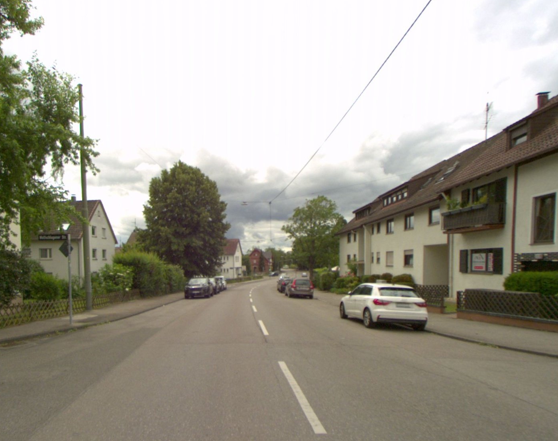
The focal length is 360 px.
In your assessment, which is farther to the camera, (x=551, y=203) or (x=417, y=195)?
(x=417, y=195)

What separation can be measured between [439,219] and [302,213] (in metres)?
32.8

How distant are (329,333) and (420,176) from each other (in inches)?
1003

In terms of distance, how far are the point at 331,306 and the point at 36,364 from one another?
1227 centimetres

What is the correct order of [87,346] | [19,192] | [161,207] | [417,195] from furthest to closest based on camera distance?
[161,207] → [417,195] → [19,192] → [87,346]

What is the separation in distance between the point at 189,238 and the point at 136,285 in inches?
733

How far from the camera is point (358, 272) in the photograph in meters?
34.0

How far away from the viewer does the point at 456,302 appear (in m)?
18.1

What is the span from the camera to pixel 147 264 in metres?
23.8

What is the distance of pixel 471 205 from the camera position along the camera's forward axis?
2007 cm

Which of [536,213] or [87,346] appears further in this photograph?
[536,213]

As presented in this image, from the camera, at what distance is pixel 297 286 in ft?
88.9

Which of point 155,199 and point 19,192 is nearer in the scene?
point 19,192

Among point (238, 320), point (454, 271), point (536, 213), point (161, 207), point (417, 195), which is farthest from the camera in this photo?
point (161, 207)

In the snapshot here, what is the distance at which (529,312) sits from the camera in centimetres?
1168

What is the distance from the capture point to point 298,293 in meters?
24.7

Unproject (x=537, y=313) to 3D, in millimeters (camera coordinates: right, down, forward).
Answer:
(7247, 2761, 11495)

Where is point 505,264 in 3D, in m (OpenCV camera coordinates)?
(10.16, 2.22, 18.59)

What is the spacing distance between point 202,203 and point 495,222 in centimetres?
3142

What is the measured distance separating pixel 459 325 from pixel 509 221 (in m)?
9.51

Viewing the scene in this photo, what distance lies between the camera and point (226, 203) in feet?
148

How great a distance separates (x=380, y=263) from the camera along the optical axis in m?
34.7

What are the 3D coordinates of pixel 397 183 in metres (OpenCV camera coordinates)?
(9.45, -2.85, 33.42)
